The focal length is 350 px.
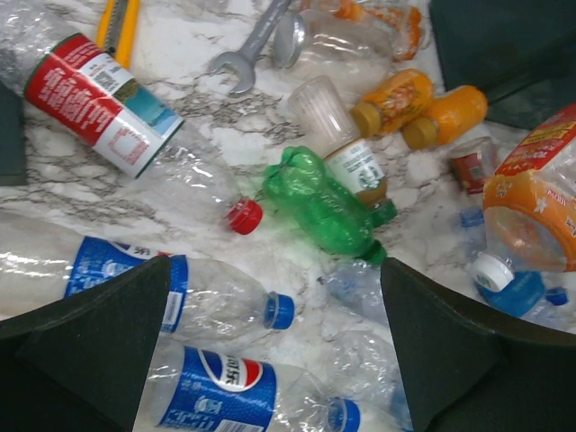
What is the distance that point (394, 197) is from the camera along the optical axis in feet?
1.471

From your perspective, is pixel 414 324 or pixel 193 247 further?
pixel 193 247

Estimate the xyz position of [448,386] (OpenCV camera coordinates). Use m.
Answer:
(0.039, 0.041, 0.086)

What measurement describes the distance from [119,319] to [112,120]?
189 millimetres

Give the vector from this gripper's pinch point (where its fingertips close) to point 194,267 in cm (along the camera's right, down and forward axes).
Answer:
(-6.5, 1.6, 11.3)

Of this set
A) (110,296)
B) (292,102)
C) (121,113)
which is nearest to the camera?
(110,296)

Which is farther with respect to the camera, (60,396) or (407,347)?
(407,347)

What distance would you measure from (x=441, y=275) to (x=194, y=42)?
15.84 inches

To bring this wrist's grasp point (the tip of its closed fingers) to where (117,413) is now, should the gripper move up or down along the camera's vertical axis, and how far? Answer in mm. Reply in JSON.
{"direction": "down", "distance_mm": 38}

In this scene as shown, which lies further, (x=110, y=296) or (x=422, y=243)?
(x=422, y=243)

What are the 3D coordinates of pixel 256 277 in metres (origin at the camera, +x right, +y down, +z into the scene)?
(-0.033, 0.055, 0.339)

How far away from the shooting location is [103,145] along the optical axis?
0.836ft

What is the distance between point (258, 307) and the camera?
28.8cm

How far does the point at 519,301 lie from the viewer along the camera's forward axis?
464mm

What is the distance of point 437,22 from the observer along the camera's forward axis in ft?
1.850

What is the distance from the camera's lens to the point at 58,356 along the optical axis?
7.8 centimetres

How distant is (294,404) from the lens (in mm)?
279

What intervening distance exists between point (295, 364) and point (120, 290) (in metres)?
0.266

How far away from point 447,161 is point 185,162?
39.6 centimetres

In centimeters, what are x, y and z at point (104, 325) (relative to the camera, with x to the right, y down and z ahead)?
(-5.1, 2.9, 9.7)

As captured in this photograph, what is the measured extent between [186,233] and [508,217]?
277 millimetres

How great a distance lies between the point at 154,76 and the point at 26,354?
32.6 cm

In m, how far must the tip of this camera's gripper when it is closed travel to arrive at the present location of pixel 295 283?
0.213

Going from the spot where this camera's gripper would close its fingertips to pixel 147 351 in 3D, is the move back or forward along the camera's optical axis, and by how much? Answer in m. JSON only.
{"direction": "back", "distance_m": 0.024}

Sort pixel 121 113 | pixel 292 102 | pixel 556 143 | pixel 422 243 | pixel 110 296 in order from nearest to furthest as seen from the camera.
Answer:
pixel 110 296
pixel 121 113
pixel 556 143
pixel 292 102
pixel 422 243

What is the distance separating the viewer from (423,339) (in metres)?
0.102

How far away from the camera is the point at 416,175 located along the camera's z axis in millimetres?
477
